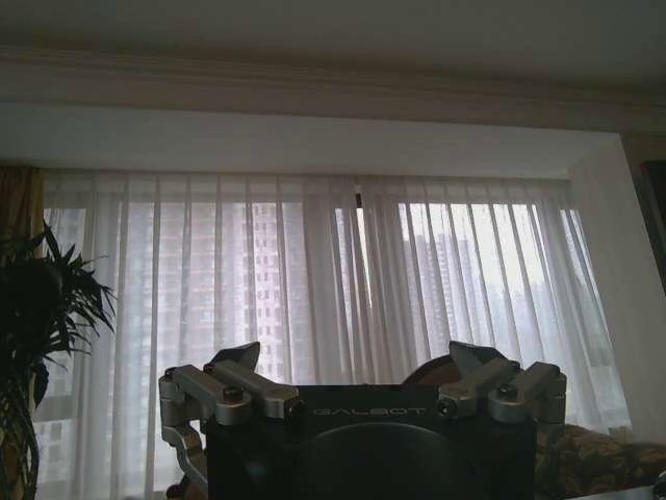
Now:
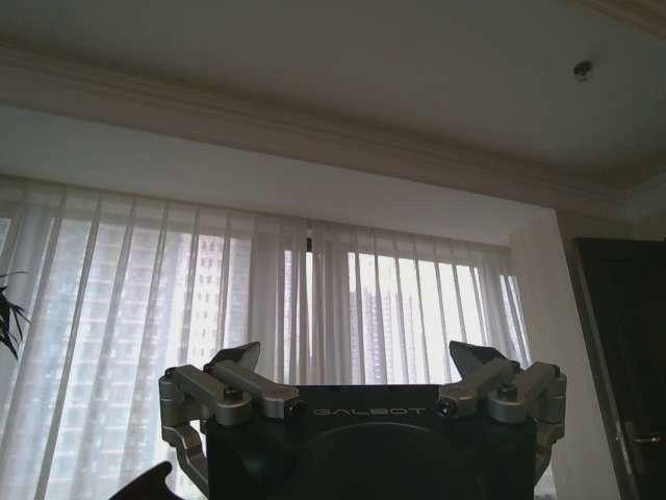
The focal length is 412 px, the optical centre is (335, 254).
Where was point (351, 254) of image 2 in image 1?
[401, 205]
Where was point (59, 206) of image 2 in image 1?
[124, 191]
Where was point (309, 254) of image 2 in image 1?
[360, 210]
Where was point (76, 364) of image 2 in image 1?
[159, 331]
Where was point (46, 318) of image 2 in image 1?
[127, 293]
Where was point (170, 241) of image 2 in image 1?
[225, 211]
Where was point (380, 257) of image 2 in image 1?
[431, 205]
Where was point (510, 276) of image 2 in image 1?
[572, 210]
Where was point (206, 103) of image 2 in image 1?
[242, 72]
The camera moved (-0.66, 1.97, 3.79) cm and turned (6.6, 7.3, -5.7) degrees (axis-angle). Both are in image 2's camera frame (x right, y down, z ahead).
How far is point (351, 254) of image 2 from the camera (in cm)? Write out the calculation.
Same point in image 1: (401, 205)
Lens distortion: small
Corrected for the turn = (401, 205) rotated by (-6.6, -7.3, 5.7) degrees = (350, 257)
Disparity in y = 257 - 254 = 3 px, too small to triangulate
Depth by eye ≈ 299.4 cm
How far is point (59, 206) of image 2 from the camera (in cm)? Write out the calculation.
Same point in image 1: (124, 191)
Lens distortion: small
Corrected for the turn = (124, 191) rotated by (-6.6, -7.3, 5.7) degrees = (62, 211)
Disparity in y = 211 - 206 = 5 px, too small to triangulate
Depth by eye ≈ 236.8 cm
